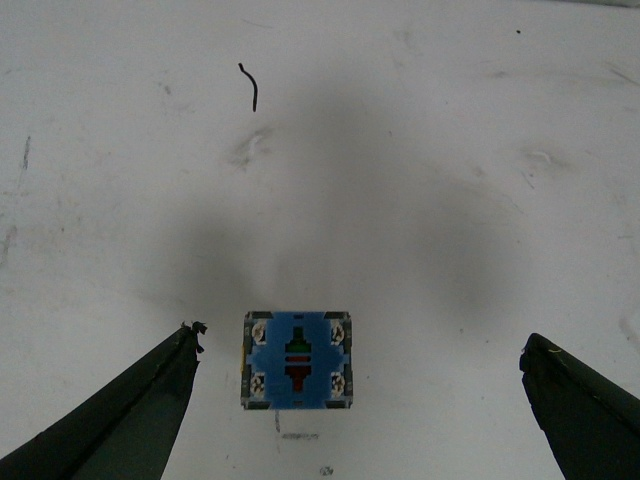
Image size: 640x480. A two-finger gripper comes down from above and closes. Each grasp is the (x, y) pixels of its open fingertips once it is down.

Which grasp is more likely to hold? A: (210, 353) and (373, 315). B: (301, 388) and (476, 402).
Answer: A

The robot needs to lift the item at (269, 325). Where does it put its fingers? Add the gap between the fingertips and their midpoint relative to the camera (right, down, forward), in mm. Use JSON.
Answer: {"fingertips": [[222, 361], [371, 361]], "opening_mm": 56, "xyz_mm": [-9, 44, 150]}

